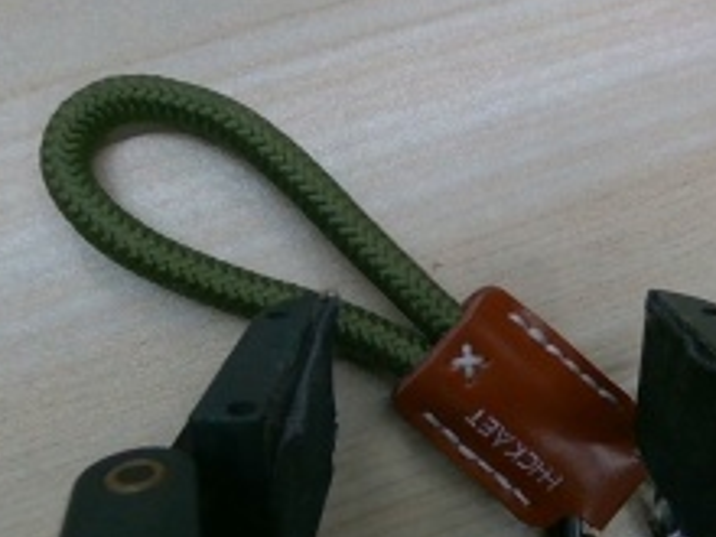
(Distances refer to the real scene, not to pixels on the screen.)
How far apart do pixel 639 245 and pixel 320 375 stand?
2.59 inches

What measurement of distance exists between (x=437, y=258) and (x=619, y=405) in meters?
0.038

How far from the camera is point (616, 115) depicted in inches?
4.78

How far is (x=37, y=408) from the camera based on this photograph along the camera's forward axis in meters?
0.115

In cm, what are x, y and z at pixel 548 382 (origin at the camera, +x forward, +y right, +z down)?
(10.6, 2.9, 1.8)

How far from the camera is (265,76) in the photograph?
0.395 feet

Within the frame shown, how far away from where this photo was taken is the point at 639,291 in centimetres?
11.9

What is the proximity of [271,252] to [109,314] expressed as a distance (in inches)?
1.07

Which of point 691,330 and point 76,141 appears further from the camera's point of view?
point 76,141

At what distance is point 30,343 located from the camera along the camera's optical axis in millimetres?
116

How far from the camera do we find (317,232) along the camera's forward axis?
0.389 ft

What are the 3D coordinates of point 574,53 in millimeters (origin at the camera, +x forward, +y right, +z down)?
(122, 38, -38)

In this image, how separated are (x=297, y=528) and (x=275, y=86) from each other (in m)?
0.073

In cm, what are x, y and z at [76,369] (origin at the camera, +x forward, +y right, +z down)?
(11.6, -4.4, 1.6)

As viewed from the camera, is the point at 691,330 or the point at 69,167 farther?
the point at 69,167

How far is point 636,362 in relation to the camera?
0.118 m

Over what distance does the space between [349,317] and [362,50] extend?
45mm

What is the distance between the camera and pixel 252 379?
73 millimetres

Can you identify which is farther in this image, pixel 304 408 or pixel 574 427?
pixel 574 427

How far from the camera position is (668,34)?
0.123m
